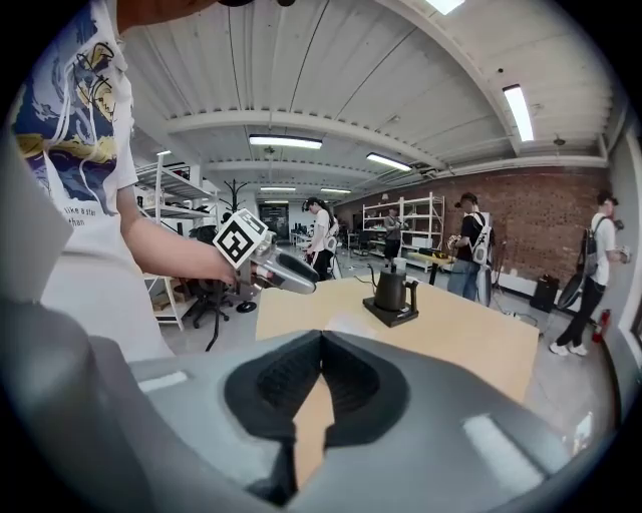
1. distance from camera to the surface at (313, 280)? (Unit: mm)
roughly 297 mm
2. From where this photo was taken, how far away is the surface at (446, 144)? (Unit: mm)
roughly 2103 mm
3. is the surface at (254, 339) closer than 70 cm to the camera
no
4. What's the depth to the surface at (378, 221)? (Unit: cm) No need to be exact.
roughly 502 cm
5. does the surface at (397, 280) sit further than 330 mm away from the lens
yes
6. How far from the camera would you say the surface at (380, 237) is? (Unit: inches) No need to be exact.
roughly 186 in
